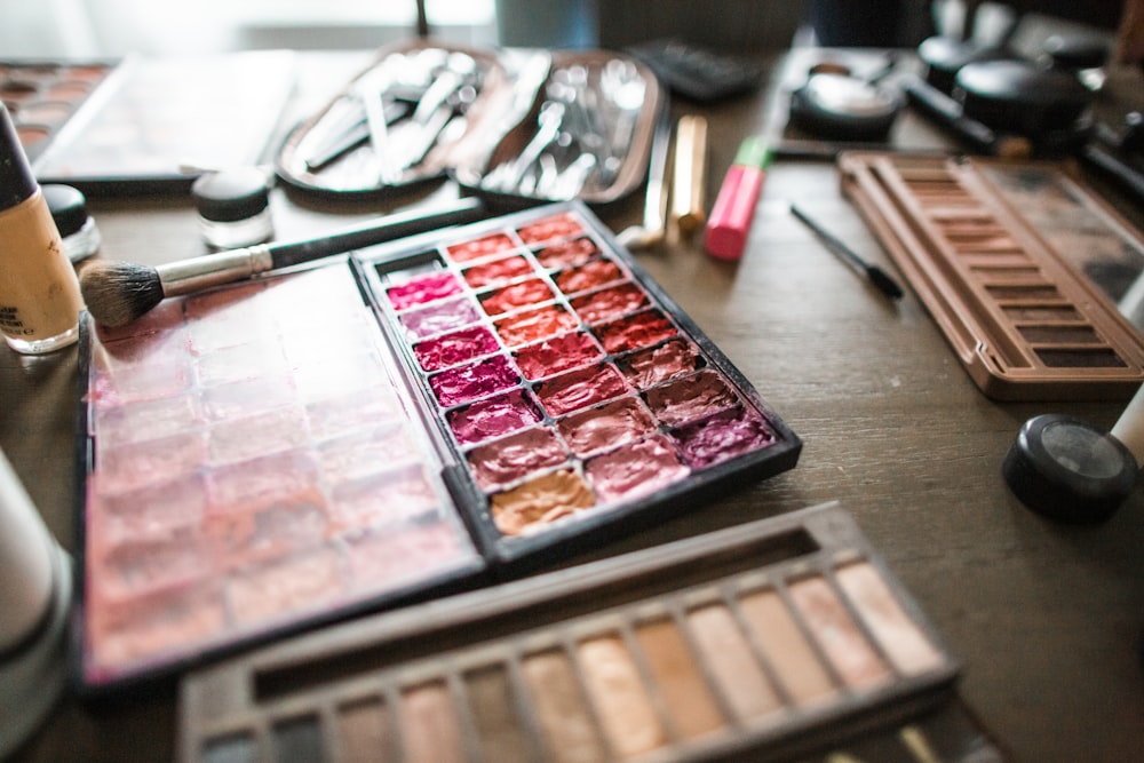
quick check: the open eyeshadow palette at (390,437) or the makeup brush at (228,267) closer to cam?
open eyeshadow palette
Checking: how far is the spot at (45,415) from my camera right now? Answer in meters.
0.391
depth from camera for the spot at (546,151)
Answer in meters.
0.536
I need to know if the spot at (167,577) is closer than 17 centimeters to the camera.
no
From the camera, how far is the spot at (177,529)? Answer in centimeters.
33.2
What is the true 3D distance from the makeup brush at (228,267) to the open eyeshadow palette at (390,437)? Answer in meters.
0.112
